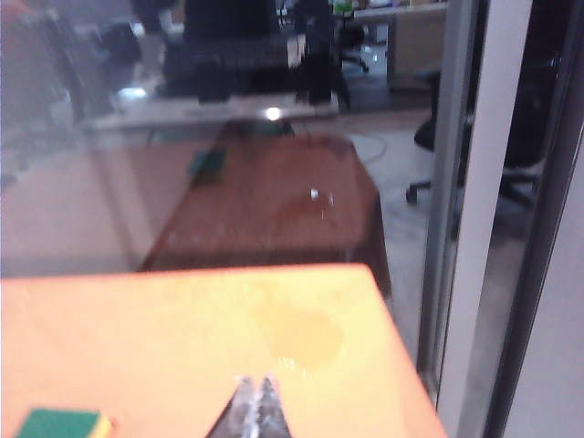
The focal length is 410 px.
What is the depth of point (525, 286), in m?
0.57
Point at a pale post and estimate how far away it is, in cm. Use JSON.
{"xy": [465, 229], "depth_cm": 47.2}
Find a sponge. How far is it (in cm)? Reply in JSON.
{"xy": [60, 424], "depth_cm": 35.1}
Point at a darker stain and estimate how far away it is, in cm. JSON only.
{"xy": [306, 333], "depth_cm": 45.4}
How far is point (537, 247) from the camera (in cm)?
53.6
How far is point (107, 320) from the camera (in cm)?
49.6
